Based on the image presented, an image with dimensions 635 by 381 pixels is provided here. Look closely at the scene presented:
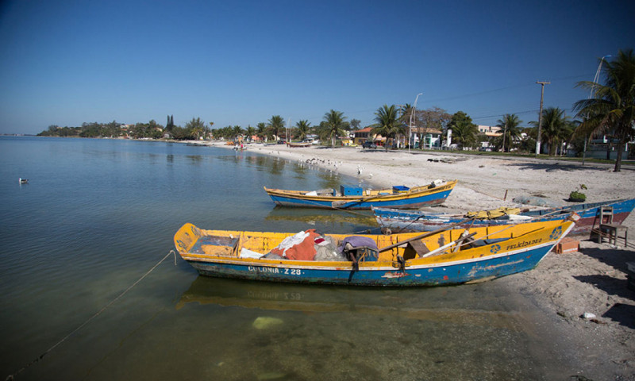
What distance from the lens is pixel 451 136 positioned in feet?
204

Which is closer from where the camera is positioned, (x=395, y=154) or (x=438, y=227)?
(x=438, y=227)

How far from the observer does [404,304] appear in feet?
28.5

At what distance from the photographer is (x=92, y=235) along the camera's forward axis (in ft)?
46.7

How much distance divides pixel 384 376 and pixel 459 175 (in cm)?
2601

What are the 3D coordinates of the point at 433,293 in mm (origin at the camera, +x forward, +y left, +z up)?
(9102, -3231, -2856)

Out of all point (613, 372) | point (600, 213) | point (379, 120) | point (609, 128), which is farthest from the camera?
point (379, 120)

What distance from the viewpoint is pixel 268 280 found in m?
9.63

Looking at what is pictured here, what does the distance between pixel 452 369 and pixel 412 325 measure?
151 centimetres

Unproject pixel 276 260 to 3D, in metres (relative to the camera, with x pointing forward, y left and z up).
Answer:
(9.03, 1.13, -1.94)

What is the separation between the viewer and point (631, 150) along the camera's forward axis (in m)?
32.0

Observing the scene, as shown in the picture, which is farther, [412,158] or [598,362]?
[412,158]

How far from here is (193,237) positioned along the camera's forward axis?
10.6 metres

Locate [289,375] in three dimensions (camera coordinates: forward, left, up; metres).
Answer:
(6.21, 0.53, -3.52)

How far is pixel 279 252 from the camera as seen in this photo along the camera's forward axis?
9836mm

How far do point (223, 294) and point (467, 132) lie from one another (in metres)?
57.4

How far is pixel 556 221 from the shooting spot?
31.2 ft

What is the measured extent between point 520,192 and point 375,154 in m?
35.6

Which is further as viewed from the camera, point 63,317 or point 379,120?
point 379,120

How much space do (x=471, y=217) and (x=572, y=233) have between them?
3.08 metres

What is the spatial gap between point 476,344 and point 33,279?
495 inches

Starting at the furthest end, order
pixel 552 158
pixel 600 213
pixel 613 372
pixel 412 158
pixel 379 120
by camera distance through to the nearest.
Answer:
pixel 379 120 → pixel 412 158 → pixel 552 158 → pixel 600 213 → pixel 613 372

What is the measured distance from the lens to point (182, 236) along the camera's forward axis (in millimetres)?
10133
